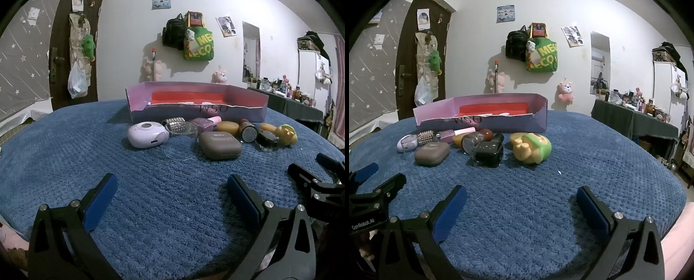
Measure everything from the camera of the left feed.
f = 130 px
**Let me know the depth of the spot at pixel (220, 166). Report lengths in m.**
0.134

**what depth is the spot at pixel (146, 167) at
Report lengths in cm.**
13.4

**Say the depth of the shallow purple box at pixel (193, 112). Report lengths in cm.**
23.9

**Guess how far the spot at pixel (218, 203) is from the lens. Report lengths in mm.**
92

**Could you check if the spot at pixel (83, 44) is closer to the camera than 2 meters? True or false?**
True

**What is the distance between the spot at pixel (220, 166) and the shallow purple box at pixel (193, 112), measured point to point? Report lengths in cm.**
13.1

